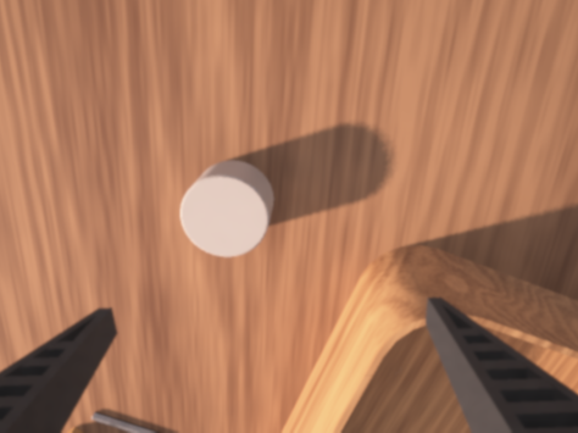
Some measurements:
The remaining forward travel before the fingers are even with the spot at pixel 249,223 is 7.5 centimeters.
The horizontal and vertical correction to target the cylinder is 2.4 centimeters to the left and 0.5 centimeters up.
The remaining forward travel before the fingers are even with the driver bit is 10.3 centimeters.
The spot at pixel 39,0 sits 17.9 centimeters from the gripper's fingertips.
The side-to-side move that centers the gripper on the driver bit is 11.0 centimeters to the left.
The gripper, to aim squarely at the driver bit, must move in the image down.
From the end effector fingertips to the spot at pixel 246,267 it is 11.3 centimeters.
